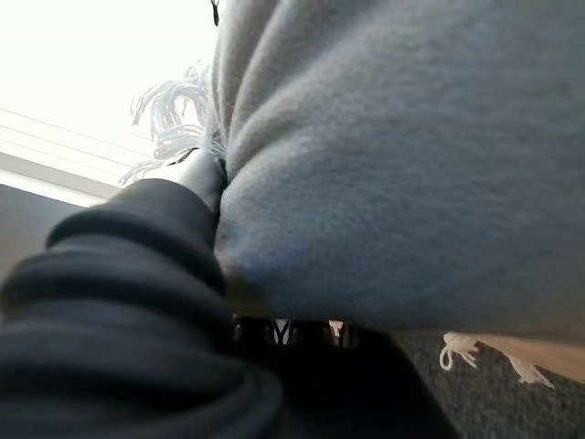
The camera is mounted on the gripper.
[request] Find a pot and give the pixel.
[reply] I'd need a view that shows the pot, and this one doesn't.
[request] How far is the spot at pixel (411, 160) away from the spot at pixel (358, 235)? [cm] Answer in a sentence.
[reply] Taking depth into account, the spot at pixel (411, 160) and the spot at pixel (358, 235) are 1.8cm apart.
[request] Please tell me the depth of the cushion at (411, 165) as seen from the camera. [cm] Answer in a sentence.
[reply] From where the picture was taken, the cushion at (411, 165) is about 5.0cm away.
